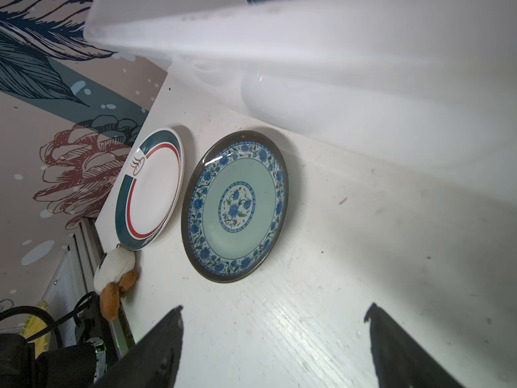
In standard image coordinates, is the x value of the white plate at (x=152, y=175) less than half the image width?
yes
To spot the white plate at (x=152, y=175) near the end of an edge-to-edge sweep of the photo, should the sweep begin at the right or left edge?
right
